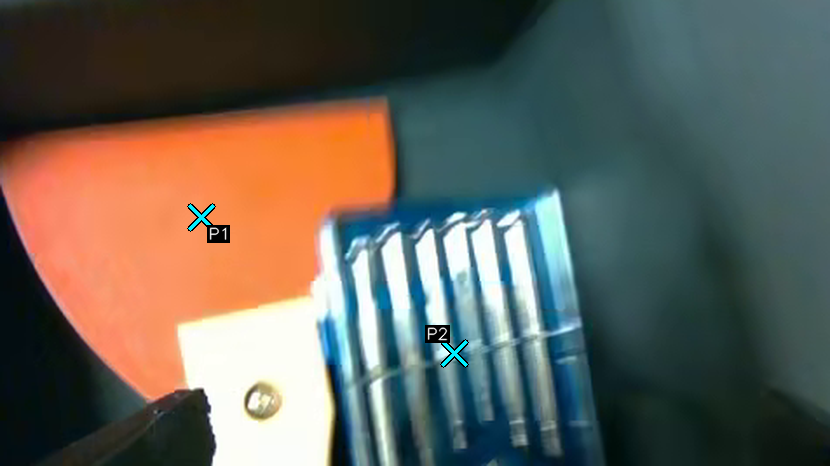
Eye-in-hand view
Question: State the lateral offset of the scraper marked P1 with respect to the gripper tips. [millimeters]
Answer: 81mm to the left

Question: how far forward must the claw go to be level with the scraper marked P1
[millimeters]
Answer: 79mm

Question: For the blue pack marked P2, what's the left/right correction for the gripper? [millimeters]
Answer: 7mm to the left

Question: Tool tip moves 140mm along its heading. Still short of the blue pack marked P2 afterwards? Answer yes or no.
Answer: no

